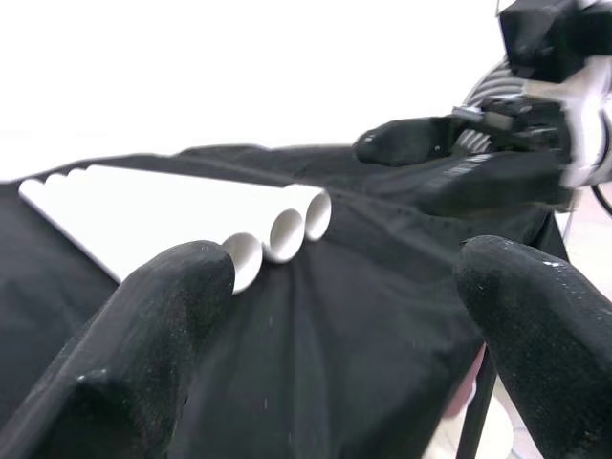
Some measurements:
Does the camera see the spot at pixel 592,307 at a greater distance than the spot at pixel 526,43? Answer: no
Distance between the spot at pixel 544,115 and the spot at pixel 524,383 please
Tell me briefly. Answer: Close to 18.4 cm.
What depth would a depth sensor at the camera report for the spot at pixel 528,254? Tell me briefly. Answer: 8.0 cm.
